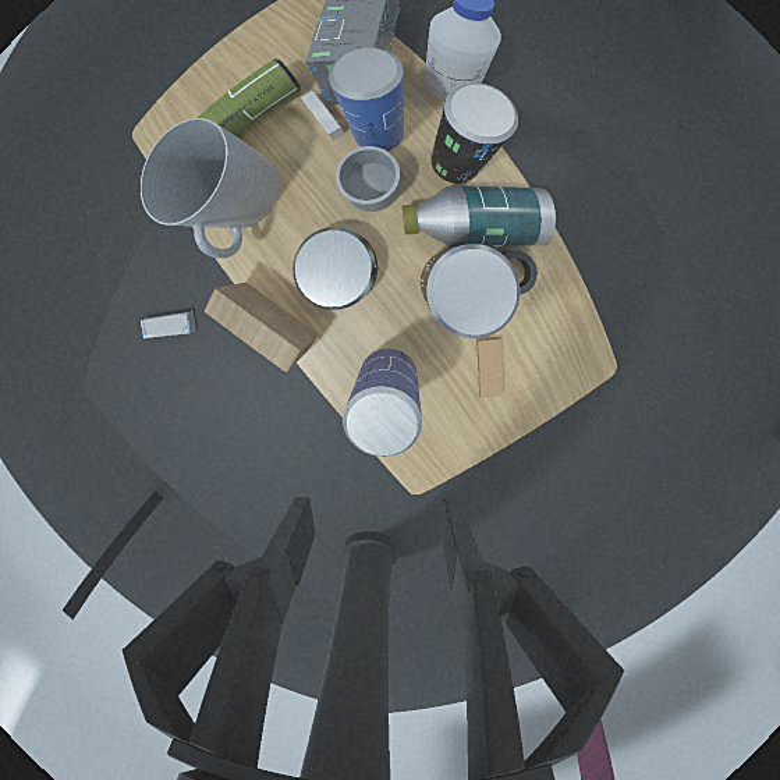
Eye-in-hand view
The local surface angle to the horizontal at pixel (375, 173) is 0 deg.
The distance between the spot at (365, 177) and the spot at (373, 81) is 138 millimetres.
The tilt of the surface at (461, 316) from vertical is 90 deg.
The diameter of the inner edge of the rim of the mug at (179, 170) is 95 millimetres.
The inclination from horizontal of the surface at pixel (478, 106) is 0 deg.
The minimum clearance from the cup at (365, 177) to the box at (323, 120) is 43 millimetres.
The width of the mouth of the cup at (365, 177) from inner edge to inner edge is 52 millimetres.
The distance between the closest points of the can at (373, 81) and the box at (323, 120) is 11 millimetres.
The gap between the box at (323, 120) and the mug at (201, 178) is 68 millimetres.
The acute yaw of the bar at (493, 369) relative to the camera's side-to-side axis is 82 deg.
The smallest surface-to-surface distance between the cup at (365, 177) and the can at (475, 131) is 37 millimetres.
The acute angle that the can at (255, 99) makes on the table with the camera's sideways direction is 31 deg.
